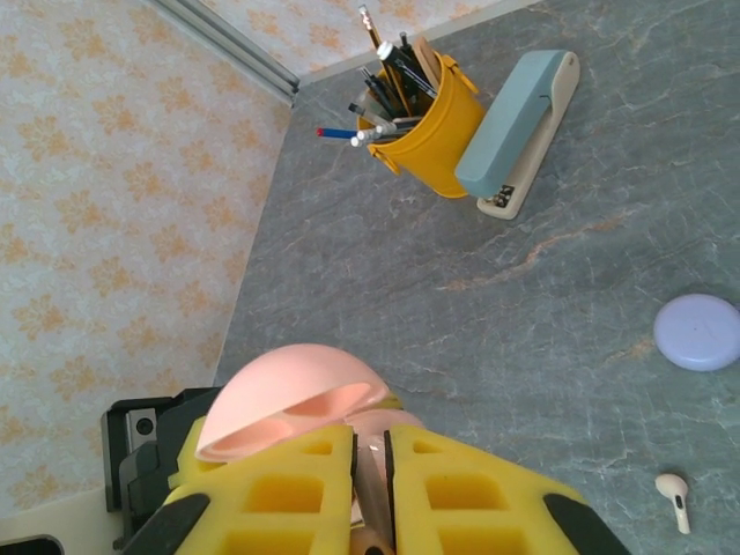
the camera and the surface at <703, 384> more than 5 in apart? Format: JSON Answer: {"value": true}
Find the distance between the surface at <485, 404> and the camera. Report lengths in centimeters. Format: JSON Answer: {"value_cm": 38.2}
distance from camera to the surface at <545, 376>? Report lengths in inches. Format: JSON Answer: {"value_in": 14.0}
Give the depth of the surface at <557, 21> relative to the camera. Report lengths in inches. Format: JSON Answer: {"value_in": 17.5}
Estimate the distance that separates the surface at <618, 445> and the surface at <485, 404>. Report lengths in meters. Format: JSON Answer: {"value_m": 0.104}
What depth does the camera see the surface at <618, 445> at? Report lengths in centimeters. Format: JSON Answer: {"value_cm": 31.0}
